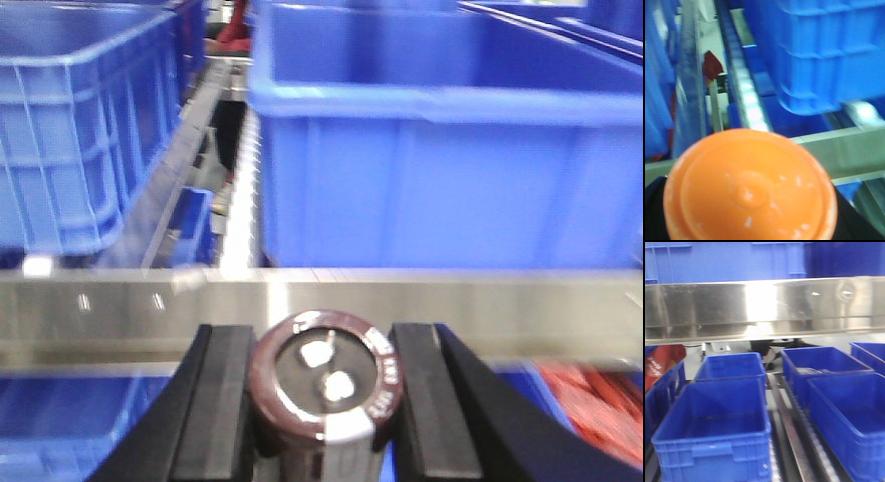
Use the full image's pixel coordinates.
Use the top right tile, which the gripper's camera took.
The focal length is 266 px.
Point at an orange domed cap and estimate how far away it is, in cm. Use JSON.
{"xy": [750, 187], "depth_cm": 7.9}
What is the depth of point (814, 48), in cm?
28.7
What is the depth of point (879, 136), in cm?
30.5
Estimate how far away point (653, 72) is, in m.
0.281
